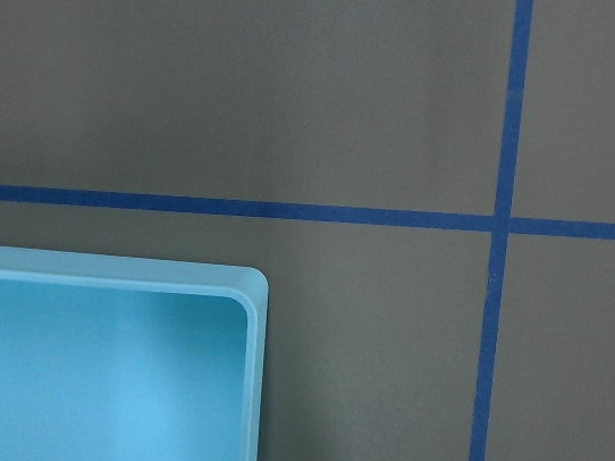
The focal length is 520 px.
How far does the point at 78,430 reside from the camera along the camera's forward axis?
35.1cm

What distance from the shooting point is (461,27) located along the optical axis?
0.32 m

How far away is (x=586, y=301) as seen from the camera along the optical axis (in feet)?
1.09

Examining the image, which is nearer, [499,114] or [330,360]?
[499,114]

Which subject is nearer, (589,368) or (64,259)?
(64,259)

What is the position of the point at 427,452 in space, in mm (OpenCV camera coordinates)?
(80, 149, 349)

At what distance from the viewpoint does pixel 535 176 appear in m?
0.33

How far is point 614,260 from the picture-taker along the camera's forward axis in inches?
12.97

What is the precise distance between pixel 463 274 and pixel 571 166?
95 millimetres

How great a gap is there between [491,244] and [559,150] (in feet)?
0.23

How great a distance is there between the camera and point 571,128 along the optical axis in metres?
0.32

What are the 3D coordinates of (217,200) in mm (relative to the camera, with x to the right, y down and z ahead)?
(-58, -19, 337)

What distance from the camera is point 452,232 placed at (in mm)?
332

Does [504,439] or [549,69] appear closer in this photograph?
[549,69]

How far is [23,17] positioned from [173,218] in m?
0.15

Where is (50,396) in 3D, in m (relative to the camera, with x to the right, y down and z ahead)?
(-0.170, 0.110, 0.349)

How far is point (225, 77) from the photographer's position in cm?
32.9

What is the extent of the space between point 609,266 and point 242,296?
23.9 cm

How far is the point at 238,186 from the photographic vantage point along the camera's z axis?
33.6cm

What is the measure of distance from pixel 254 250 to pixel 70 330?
13.1 cm

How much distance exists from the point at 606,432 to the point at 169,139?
1.131 ft
